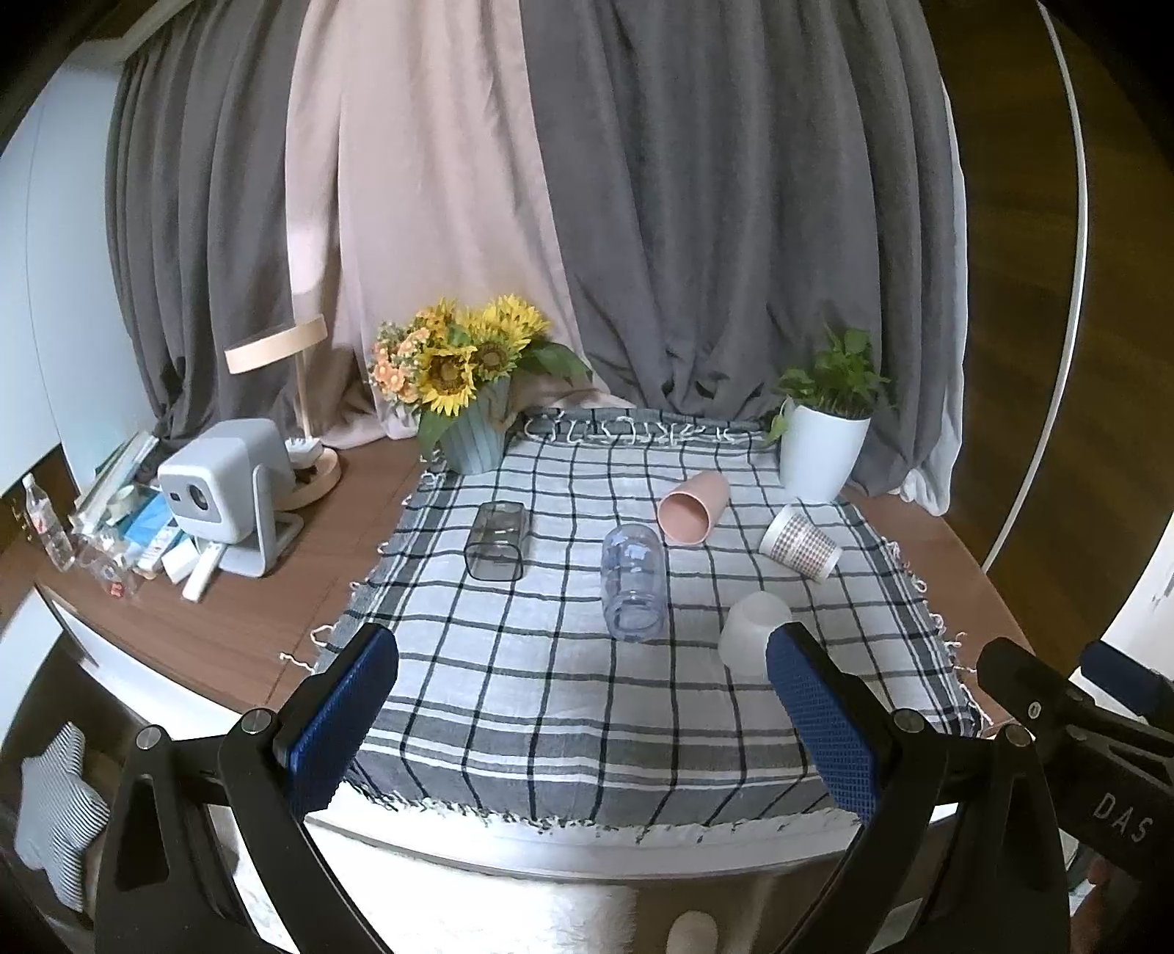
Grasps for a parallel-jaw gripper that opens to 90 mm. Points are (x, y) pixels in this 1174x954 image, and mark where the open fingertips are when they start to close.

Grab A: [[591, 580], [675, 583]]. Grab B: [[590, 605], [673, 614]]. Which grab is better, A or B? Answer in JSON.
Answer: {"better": "A", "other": "slips"}

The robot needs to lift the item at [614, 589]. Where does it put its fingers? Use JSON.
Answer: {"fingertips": [[591, 575], [675, 575]]}

